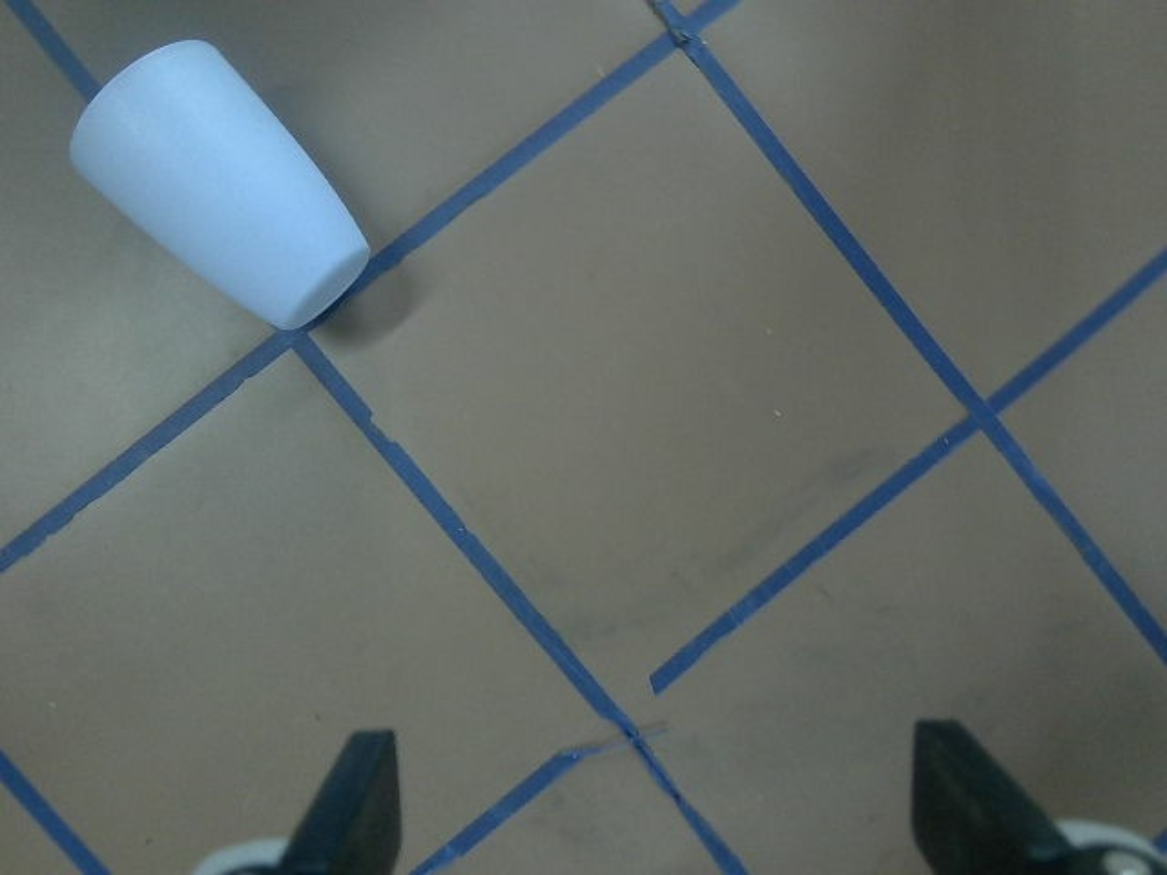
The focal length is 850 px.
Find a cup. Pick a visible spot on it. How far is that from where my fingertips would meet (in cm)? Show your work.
Where the fingertips would meet: pixel (650, 745), depth ≈ 16.0 cm
Cup: pixel (175, 141), depth ≈ 32.6 cm
Forward = object depth - fingertip depth = 32.6 - 16.0 = 16.6 cm
Right of the fingertips ≈ -17.1 cm
Down from the fingertips ≈ -17.4 cm
Straight-line distance = √(forward² + right² + down²) = √(16.6² + (-17.1)² + (-17.4)²) = 29.5 cm
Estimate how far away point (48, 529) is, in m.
0.397
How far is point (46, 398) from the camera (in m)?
0.396
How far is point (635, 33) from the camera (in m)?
0.412
